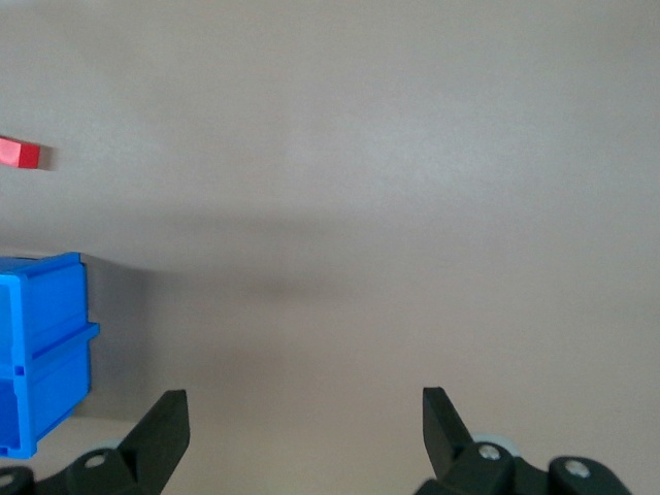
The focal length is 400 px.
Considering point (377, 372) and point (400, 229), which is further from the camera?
point (377, 372)

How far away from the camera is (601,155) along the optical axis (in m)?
0.560

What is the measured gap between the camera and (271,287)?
619 mm

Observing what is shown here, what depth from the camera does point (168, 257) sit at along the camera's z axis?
2.028 feet

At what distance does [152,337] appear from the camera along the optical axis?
25.32 inches

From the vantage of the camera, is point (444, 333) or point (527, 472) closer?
point (527, 472)

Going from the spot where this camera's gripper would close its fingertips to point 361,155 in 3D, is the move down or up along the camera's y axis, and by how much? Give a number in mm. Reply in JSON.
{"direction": "up", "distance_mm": 196}

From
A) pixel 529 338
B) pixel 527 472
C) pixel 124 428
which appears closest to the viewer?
pixel 527 472

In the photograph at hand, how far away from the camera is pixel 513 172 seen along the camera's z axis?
1.875 feet

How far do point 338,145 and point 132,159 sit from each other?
0.310 metres

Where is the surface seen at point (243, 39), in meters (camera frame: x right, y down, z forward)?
(-0.125, -0.295, 0.559)

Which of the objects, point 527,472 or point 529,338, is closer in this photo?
point 527,472

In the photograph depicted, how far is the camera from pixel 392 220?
59.2cm

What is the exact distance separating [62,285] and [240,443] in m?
0.376

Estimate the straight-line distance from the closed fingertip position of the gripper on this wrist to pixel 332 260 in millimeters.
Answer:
446

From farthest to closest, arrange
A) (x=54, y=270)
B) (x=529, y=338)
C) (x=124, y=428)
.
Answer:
(x=124, y=428)
(x=529, y=338)
(x=54, y=270)

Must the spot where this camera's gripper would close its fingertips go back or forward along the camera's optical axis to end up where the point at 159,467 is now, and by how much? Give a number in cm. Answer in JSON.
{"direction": "back", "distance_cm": 4.0}

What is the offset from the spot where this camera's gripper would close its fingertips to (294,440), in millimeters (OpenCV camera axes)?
(-52, 260, 498)

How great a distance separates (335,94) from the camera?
0.566 meters

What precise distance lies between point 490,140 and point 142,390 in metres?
0.673

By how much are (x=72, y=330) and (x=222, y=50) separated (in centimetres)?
47.3

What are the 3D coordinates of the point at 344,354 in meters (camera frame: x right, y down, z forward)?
(0.020, 0.166, 0.631)

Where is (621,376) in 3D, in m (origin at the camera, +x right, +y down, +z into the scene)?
(0.450, 0.199, 0.615)

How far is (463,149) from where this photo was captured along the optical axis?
57.0cm

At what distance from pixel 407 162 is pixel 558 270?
0.912 ft

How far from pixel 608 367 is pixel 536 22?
1.708ft

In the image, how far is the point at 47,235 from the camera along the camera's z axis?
62.1 centimetres
